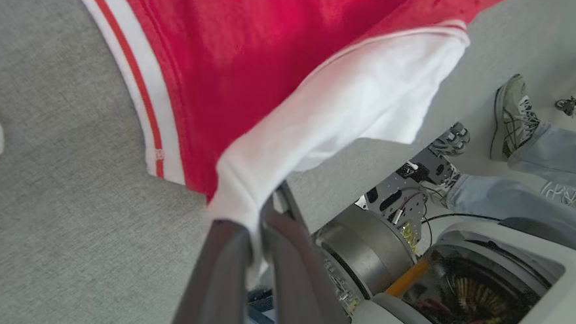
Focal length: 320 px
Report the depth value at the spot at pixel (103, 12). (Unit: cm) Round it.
13cm.
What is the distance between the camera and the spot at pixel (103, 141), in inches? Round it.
6in.
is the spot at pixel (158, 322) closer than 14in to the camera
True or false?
True.
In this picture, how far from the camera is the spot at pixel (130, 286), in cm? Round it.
19cm.
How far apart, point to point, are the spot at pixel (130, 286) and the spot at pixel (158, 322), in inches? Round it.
2in.
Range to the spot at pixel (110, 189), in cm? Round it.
16cm.
